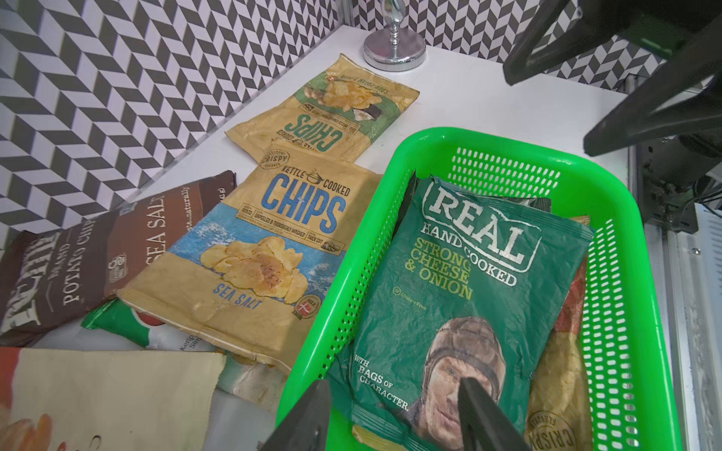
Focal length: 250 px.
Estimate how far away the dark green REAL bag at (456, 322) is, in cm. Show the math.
Real span ≈ 17.2 cm
Edges: (368, 290), (541, 353)
Span in the image = √((541 − 368)² + (353 − 290)²) = 184 px
Distance from the camera = focal length × real span ÷ span in the image = 250 × 17.2 ÷ 184 = 23.4 cm
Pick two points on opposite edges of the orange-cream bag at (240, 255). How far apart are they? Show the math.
Real span ≈ 27.6 cm
Edges: (202, 338), (292, 144)
Span in the image = √((292 − 202)² + (338 − 144)²) = 214 px
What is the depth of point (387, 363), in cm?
21.9
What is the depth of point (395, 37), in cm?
57.1
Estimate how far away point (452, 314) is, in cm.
24.1
